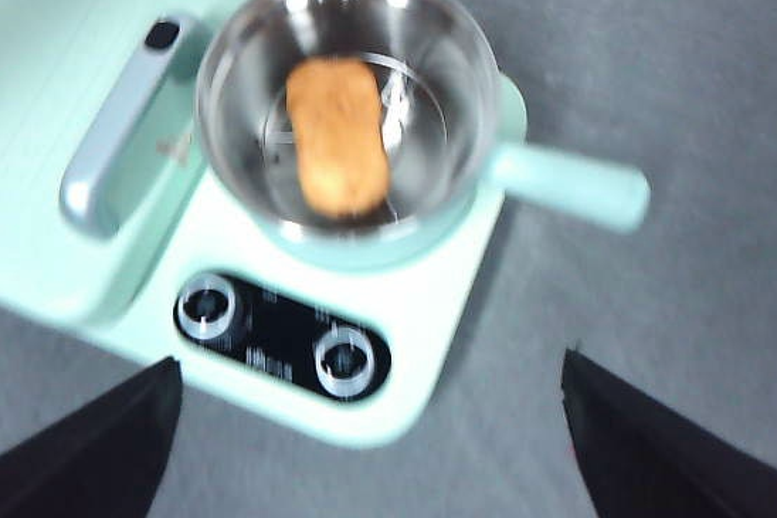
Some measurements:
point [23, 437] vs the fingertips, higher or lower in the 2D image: lower
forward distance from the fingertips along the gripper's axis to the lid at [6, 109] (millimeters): 279
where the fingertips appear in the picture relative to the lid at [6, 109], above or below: below
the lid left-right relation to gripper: left
